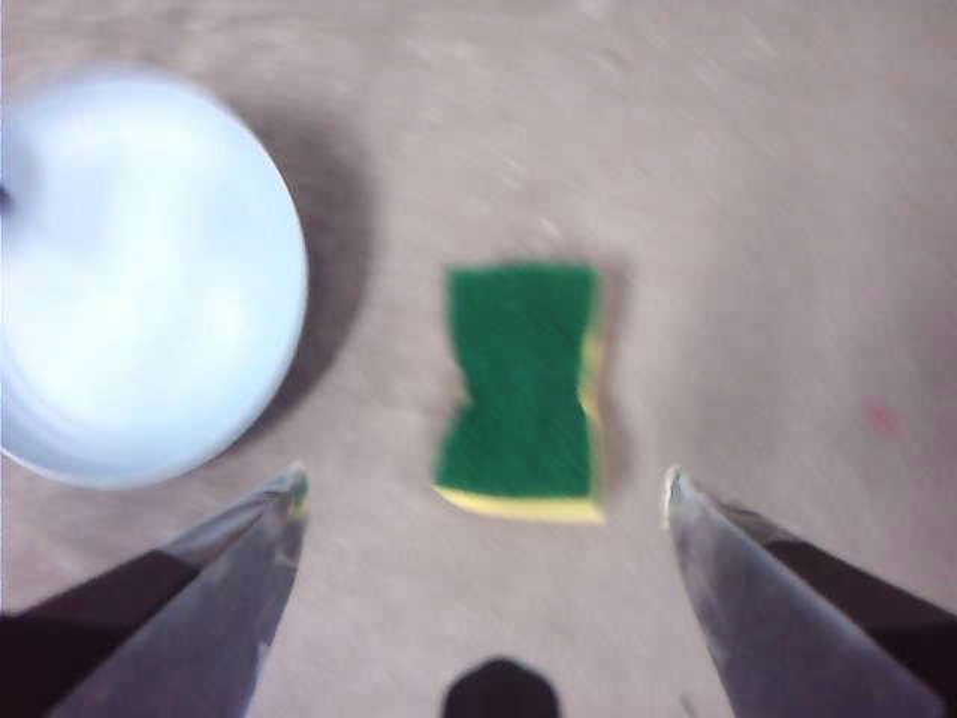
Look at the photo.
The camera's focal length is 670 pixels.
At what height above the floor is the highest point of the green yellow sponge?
0.036 m
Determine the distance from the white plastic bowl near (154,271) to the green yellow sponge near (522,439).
0.242 m
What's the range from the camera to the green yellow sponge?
0.262 m
